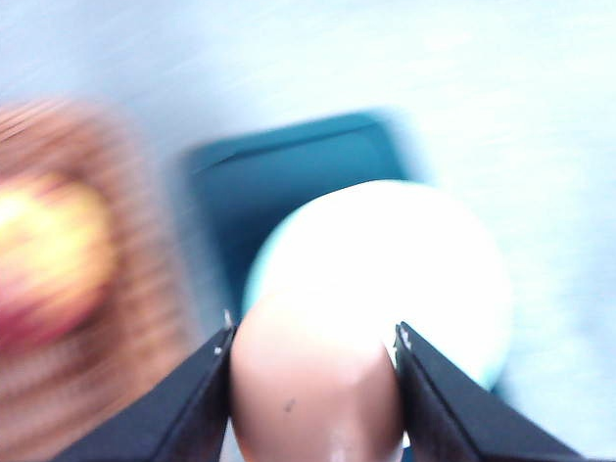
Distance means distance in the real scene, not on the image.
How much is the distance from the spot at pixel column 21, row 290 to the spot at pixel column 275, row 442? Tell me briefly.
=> ~142 mm
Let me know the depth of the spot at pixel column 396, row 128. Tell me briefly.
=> I'd say 350 mm.
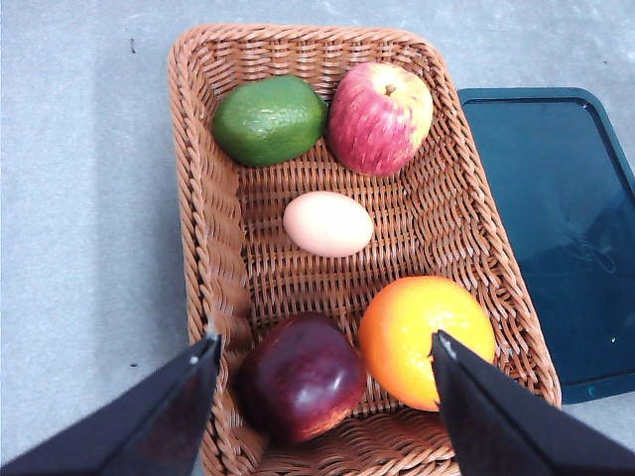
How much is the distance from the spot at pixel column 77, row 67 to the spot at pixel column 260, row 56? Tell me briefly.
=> ~147 mm
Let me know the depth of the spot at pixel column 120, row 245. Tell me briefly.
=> I'd say 303 mm.
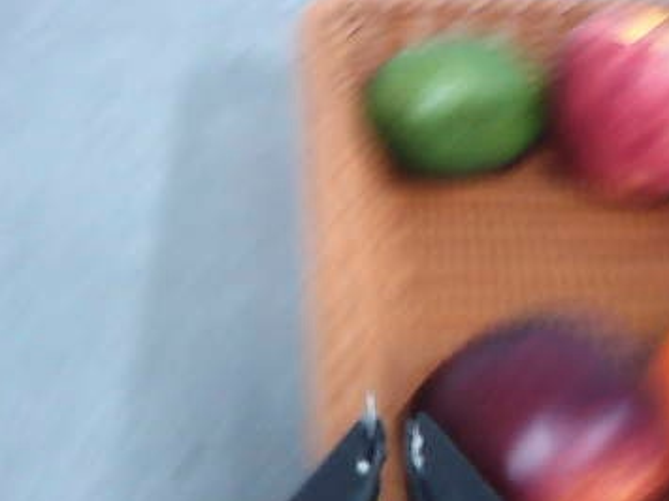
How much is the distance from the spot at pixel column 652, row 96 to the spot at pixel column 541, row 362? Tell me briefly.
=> ~152 mm
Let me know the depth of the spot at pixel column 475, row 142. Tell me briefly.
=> I'd say 333 mm.
